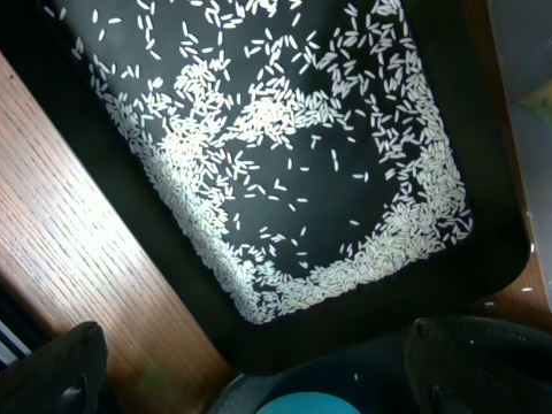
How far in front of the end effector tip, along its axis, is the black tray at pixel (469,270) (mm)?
116
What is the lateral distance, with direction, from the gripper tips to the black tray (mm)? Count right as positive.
130
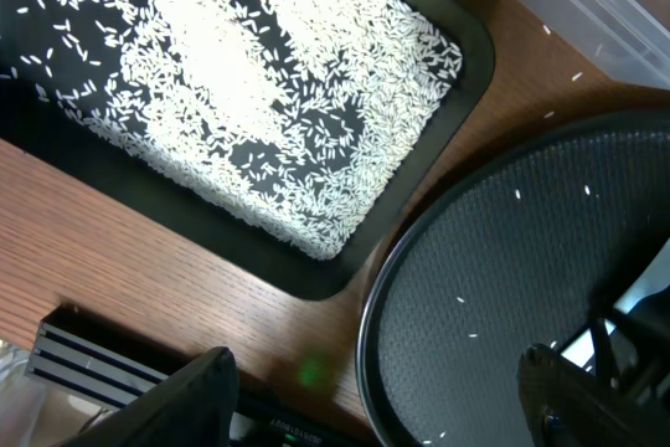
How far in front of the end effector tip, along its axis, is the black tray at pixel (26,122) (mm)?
171
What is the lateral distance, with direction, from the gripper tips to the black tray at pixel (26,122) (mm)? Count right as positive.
-212
